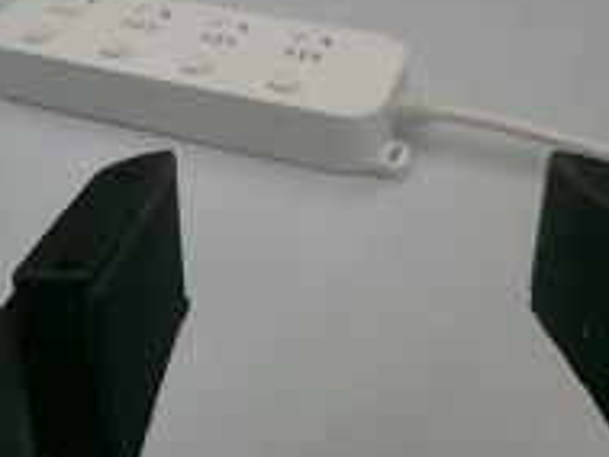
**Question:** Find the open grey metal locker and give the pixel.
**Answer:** open grey metal locker not visible

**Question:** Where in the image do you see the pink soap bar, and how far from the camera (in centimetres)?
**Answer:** not found

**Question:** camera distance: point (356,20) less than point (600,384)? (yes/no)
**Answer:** no

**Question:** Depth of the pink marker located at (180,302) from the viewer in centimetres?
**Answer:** not in the image

